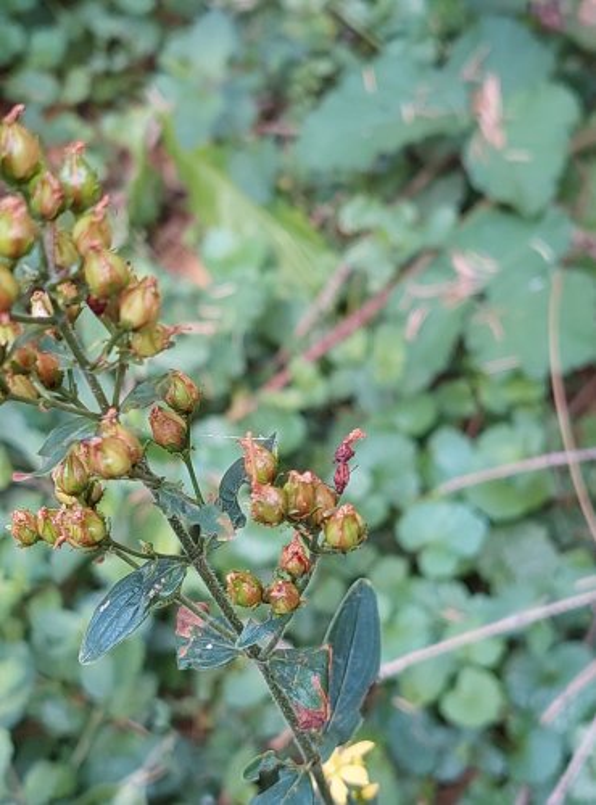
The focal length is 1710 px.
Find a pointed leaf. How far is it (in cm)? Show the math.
Position in the image: (351, 659)
Endpoints: (340, 743), (363, 578)
Apparent span = sqrt((363 - 340)**2 + (743 - 578)**2) = 167 px
Physical span ~ 2.8 cm
Depth = focal length * physical span / apparent span = 1710 * 2.8 / 167 = 28.7 cm
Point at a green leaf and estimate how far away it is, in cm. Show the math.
Position in the image: (380, 111)
Endpoints: (295, 152), (458, 78)
Apparent span = sqrt((458 - 295)**2 + (152 - 78)**2) = 179 px
Physical span ~ 4.7 cm
Depth = focal length * physical span / apparent span = 1710 * 4.7 / 179 = 44.9 cm
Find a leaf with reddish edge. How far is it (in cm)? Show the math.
Position in the image: (305, 683)
Endpoints: (295, 649), (318, 728)
Apparent span = sqrt((318 - 295)**2 + (728 - 649)**2) = 82 px
Physical span ~ 1.2 cm
Depth = focal length * physical span / apparent span = 1710 * 1.2 / 82 = 25.0 cm
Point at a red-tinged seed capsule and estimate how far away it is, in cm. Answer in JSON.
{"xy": [79, 179], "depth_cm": 22.0}
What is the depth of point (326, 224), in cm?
48.1
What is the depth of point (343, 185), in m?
0.478
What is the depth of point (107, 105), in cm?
51.5
